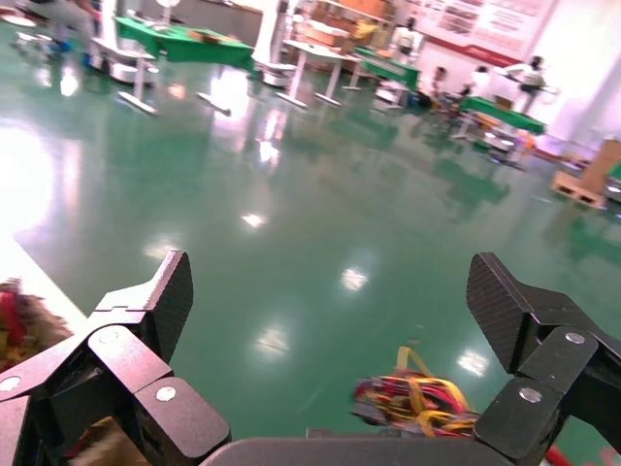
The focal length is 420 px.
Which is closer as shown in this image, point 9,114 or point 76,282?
point 76,282

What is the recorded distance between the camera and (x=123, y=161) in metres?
2.873

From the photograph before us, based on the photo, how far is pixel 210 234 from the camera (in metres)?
2.442

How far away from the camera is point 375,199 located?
3.515 metres

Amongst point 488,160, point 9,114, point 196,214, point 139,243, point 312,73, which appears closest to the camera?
point 139,243

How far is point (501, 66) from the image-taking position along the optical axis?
699.0 cm

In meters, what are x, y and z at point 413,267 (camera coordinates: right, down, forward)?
(0.668, 0.224, 2.756)

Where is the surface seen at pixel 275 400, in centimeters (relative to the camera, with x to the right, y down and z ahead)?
(-13.7, 64.5, 161.8)

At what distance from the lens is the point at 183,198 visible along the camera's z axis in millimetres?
2689

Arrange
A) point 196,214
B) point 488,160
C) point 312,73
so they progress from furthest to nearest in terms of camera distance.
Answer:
point 312,73 > point 488,160 > point 196,214

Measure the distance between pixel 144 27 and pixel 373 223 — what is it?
2.430 metres

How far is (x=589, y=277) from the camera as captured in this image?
3.603 m

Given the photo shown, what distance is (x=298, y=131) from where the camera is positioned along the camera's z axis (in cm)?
440.9

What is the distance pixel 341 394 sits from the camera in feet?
5.678

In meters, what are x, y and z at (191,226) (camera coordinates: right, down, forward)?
(-0.692, -0.036, 2.449)

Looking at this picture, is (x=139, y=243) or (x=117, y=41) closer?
(x=139, y=243)

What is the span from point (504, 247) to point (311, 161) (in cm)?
178.9

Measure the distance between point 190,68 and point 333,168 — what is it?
2.755 m

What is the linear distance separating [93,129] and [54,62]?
1.670 meters

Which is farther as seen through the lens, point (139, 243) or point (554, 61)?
point (554, 61)

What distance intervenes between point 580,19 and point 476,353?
632.2 cm

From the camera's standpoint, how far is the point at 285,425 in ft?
5.051

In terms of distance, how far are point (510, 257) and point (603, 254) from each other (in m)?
1.378
